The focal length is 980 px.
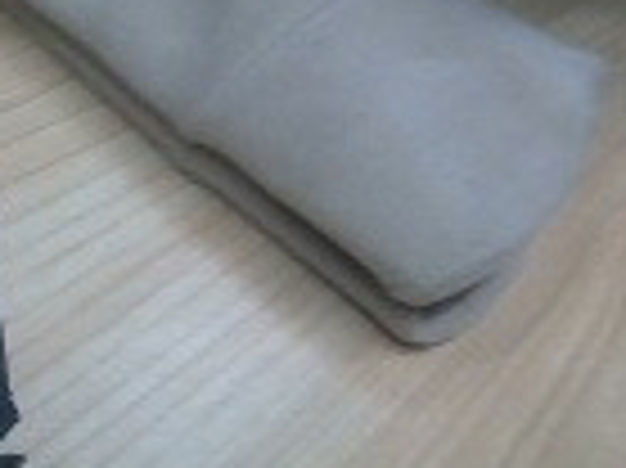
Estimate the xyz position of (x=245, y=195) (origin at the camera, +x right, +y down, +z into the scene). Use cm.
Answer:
(-1.3, -0.8, 19.2)

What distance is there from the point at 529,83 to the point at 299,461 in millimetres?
93

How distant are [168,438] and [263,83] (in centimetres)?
7.2

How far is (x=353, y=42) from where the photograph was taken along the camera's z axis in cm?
19.5

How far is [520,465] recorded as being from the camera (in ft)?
0.533

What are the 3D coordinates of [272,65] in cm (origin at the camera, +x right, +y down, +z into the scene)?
(-0.8, -3.3, 19.2)

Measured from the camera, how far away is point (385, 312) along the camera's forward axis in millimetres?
177

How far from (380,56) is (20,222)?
7.6cm

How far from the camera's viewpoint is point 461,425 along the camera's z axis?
0.166 meters

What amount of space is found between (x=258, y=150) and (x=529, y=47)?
0.066 m

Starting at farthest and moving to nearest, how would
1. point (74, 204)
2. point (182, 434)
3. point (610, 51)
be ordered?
point (610, 51) → point (74, 204) → point (182, 434)

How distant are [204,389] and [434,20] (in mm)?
93

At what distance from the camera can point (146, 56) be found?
20.1cm

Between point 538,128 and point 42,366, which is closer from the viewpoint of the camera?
point 42,366

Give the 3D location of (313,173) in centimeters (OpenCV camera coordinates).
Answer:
(0.0, -1.1, 18.1)

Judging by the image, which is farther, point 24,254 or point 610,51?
point 610,51

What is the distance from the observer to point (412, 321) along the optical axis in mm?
176

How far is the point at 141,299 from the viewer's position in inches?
6.82

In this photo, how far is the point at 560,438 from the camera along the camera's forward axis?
0.168 meters

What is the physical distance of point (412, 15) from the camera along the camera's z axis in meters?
0.202

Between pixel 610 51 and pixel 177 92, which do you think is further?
pixel 610 51

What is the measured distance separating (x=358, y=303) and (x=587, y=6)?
0.138 m

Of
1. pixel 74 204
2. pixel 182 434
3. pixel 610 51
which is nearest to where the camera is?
pixel 182 434
